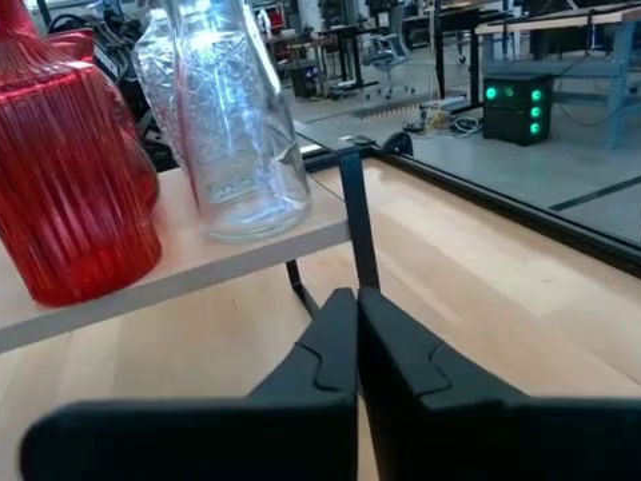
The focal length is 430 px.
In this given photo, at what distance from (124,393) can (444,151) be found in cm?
350.5

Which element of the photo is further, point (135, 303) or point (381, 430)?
point (135, 303)

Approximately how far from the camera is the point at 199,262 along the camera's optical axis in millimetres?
199

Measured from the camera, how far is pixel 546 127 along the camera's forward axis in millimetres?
3411

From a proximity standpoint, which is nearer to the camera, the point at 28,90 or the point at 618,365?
the point at 28,90

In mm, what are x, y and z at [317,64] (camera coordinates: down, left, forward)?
(-2049, 44, 5105)

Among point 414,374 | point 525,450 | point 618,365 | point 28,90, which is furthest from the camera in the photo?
point 618,365

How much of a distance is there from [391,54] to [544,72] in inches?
77.07

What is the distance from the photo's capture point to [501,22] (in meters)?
3.466

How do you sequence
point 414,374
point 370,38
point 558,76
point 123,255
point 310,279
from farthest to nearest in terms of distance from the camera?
point 370,38, point 558,76, point 310,279, point 123,255, point 414,374

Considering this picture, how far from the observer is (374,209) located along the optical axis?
0.584 meters

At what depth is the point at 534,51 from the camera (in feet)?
11.276

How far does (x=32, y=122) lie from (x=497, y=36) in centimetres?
416.7

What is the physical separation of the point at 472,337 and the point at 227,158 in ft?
0.758

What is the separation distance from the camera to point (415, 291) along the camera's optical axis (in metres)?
0.398

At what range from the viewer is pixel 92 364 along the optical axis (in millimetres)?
365

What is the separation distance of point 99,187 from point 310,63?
17.464 ft

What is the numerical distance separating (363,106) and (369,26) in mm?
902

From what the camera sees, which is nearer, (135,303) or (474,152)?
(135,303)

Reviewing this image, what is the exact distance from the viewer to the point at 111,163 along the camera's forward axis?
0.178 meters

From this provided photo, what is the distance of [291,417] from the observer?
3.7 cm

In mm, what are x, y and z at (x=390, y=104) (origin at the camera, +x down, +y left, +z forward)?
(-1448, -743, 4702)

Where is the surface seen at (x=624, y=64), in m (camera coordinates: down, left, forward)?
(-1.128, -1.948, 2.856)
